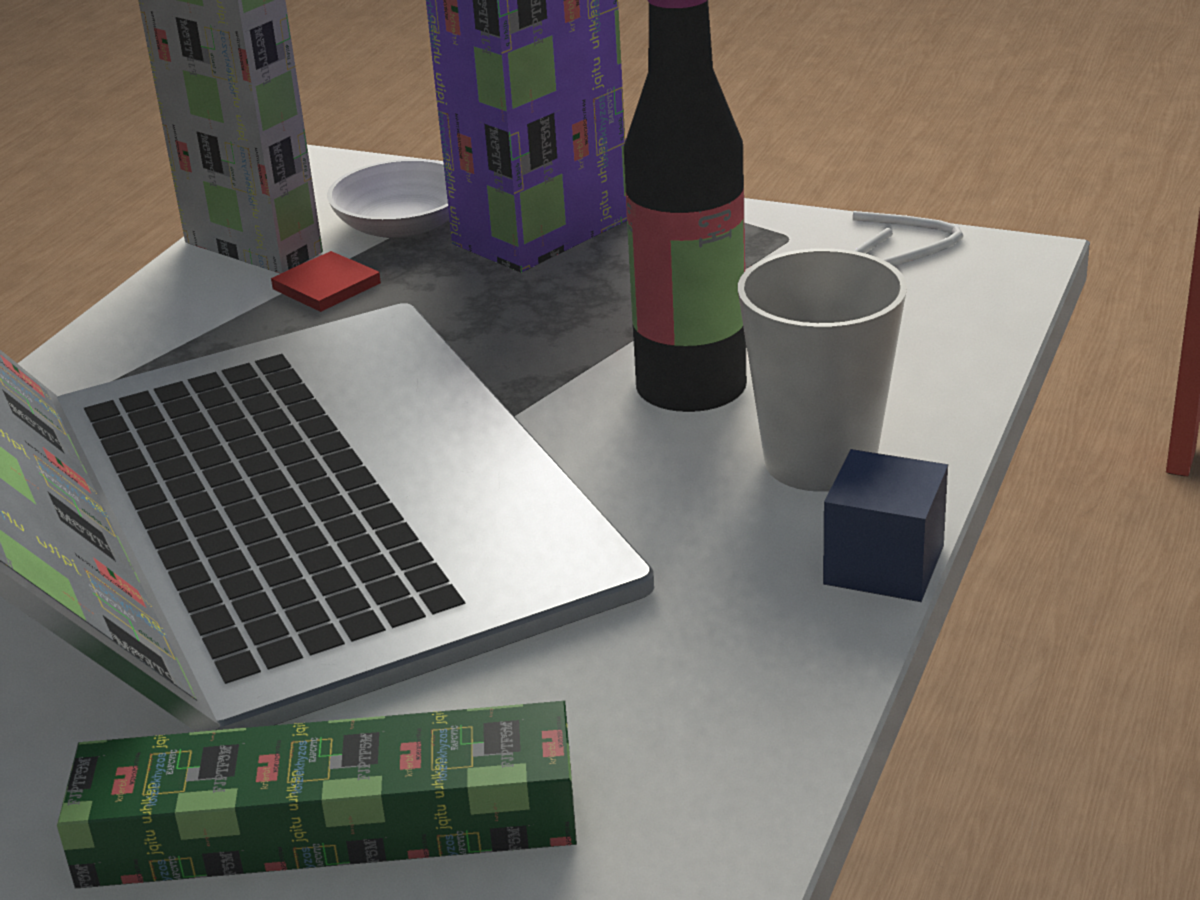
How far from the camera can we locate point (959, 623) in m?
2.298

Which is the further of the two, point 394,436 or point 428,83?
point 428,83

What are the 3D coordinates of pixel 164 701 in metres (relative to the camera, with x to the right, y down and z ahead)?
(-0.176, 0.101, 0.750)

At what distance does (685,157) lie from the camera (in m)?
0.904

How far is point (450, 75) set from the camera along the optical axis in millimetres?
1092

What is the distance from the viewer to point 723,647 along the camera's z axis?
2.664 ft

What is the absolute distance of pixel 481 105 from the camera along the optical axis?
108.3cm

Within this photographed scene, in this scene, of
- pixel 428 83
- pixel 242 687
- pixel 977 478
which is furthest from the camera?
pixel 428 83

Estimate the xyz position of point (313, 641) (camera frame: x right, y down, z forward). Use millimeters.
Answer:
(-125, 83, 810)

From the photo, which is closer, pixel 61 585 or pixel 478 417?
pixel 61 585

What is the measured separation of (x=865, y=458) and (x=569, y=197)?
35.2 cm

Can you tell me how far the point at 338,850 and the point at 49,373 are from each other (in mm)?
450

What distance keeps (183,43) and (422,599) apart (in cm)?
43.7

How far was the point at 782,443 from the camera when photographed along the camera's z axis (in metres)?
0.900

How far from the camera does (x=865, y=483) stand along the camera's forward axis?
832 mm

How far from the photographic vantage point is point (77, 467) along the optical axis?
91.5 centimetres

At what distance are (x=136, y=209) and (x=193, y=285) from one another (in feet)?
8.025

